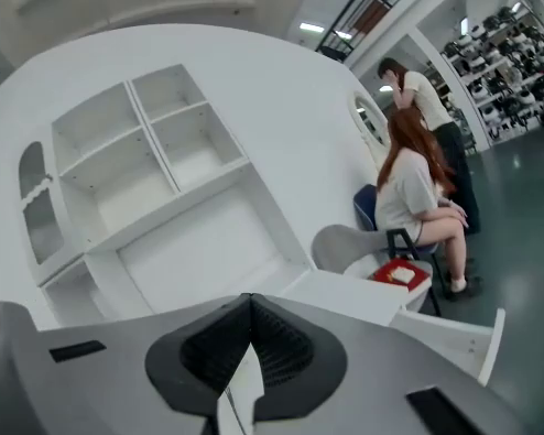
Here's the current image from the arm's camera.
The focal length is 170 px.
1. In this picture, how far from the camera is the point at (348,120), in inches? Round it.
Close to 52 in.
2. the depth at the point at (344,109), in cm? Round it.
That's 132 cm.
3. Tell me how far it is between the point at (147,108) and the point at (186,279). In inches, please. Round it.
Approximately 37 in.
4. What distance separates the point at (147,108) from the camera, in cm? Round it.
Its depth is about 64 cm.
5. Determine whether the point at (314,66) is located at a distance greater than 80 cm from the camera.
Yep
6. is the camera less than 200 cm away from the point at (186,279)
Yep
